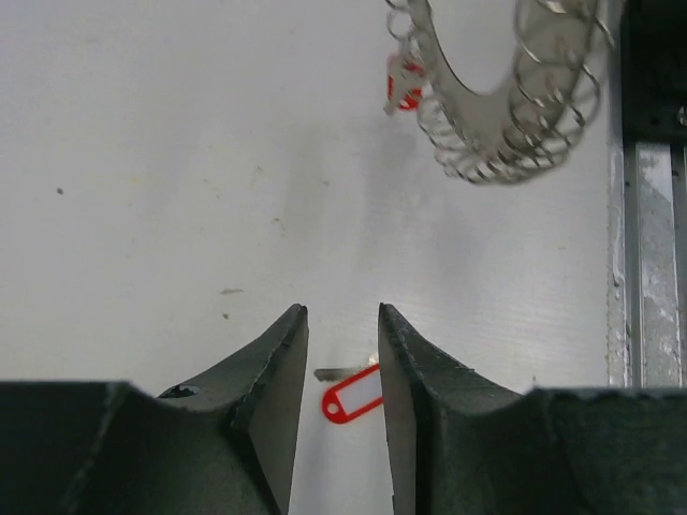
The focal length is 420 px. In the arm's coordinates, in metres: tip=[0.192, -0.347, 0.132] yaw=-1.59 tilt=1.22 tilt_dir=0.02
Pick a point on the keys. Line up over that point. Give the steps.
Keys: pixel (352, 394)
Spot straight below the gripper: (365, 353)
Error right in the image ≈ -0.009 m
Error up in the image ≈ -0.024 m
Image right, in the arm's axes = (cos(yaw), sin(yaw)) = (cos(-1.59), sin(-1.59)) = (-0.019, -1.000)
Image up, in the arm's axes = (-sin(yaw), cos(yaw)) = (1.000, -0.019)
Move = error right · image right + error up · image up = -0.009 · (-0.019, -1.000) + (-0.024) · (1.000, -0.019) = (-0.024, 0.009) m
New position = tip + move = (0.192, -0.347) + (-0.024, 0.009) = (0.168, -0.338) m
Length of the move = √((-0.024)² + 0.009²) = 0.026 m
Lined up already (within 0.02 m)? 0.026 ≥ 0.02, so no
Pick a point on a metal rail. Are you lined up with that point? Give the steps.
Metal rail: pixel (648, 268)
Spot straight below the gripper: (365, 353)
Error right in the image ≈ 0.175 m
Error up in the image ≈ 0.050 m
Image right, in the arm's axes = (cos(yaw), sin(yaw)) = (cos(-1.59), sin(-1.59)) = (-0.019, -1.000)
Image up, in the arm's axes = (-sin(yaw), cos(yaw)) = (1.000, -0.019)
Move = error right · image right + error up · image up = 0.175 · (-0.019, -1.000) + 0.050 · (1.000, -0.019) = (0.047, -0.176) m
New position = tip + move = (0.192, -0.347) + (0.047, -0.176) = (0.239, -0.523) m
Length of the move = √(0.047² + (-0.176)²) = 0.182 m
Lined up (within 0.02 m)? 0.182 ≥ 0.02, so no
